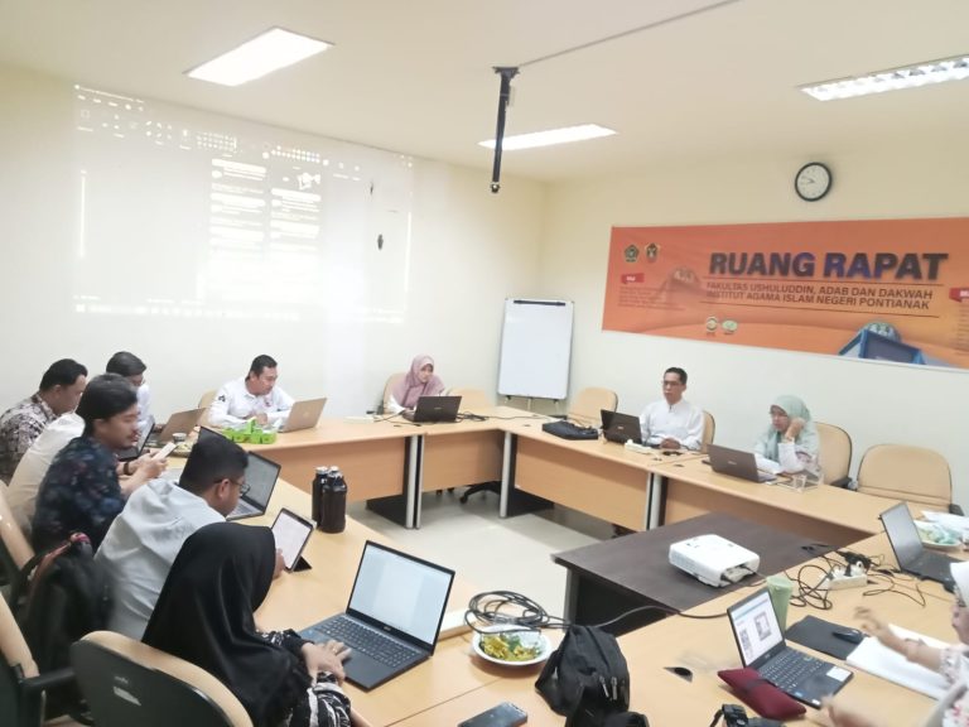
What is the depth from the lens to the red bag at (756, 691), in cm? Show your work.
Opposite edges: (723, 669), (794, 719)
Actual span across the view: about 20.7 cm
Apparent span = sqrt((794 - 723)^2 + (719 - 669)^2) = 87 px
Focal length: about 660 px
Depth = focal length * actual span / apparent span = 660 * 20.7 / 87 = 157.0 cm
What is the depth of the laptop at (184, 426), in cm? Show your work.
Opposite edges: (160, 441), (204, 410)
Actual span across the view: about 30.0 cm
Apparent span = sqrt((204 - 160)^2 + (441 - 410)^2) = 54 px
Depth = focal length * actual span / apparent span = 660 * 30.0 / 54 = 366.7 cm
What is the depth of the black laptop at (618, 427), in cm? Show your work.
Opposite edges: (600, 427), (640, 427)
Actual span across the view: about 27.4 cm
Apparent span = 640 - 600 = 40 px
Depth = focal length * actual span / apparent span = 660 * 27.4 / 40 = 452.1 cm
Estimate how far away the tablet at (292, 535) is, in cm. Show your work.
Opposite edges: (310, 521), (286, 569)
Actual span across the view: about 18.3 cm
Apparent span = sqrt((310 - 286)^2 + (569 - 521)^2) = 54 px
Depth = focal length * actual span / apparent span = 660 * 18.3 / 54 = 223.7 cm
